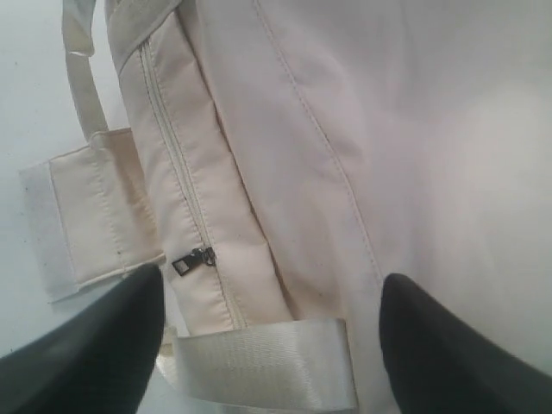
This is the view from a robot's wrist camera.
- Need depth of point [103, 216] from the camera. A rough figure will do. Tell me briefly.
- 13 in from the camera.
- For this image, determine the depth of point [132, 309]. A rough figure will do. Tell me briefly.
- 4 in.
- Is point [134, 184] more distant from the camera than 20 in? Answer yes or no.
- No
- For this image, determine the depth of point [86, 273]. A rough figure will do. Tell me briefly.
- Maybe 13 in.
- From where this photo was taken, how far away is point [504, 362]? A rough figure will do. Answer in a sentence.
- It's about 3 in away.
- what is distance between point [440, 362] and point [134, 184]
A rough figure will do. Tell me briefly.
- Straight line: 11 in.
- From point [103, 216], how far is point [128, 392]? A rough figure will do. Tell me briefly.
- Estimated: 10 in.
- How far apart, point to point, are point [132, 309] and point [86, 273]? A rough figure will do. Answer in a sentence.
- My estimate is 10 in.
